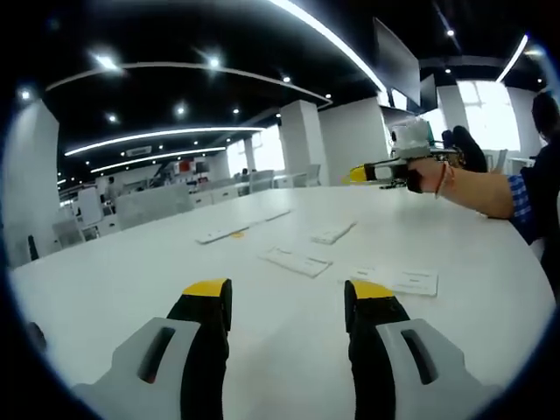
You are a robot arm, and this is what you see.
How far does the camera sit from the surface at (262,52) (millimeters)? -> About 2187 millimeters.
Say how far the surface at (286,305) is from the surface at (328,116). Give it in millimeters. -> About 5394 millimeters.
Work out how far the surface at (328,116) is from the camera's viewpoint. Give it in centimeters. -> About 473.1 centimeters.
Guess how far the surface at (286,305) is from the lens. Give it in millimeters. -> About 183 millimeters.
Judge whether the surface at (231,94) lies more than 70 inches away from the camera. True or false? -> True.
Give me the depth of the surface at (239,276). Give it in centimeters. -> About 26.2 centimeters.
